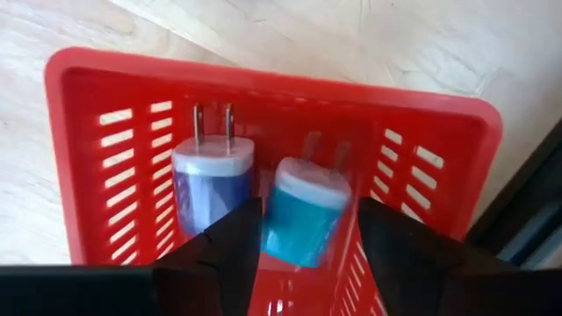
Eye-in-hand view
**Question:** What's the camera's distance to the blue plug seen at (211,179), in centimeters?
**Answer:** Approximately 10.1 centimeters

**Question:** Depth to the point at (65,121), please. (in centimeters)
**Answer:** Approximately 7.5 centimeters

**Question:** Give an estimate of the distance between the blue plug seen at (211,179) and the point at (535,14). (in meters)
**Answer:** Approximately 0.142 meters

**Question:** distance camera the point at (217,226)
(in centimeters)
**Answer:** Approximately 7.8 centimeters

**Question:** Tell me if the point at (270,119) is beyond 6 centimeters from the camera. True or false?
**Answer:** True

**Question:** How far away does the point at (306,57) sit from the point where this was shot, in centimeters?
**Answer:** Approximately 12.1 centimeters

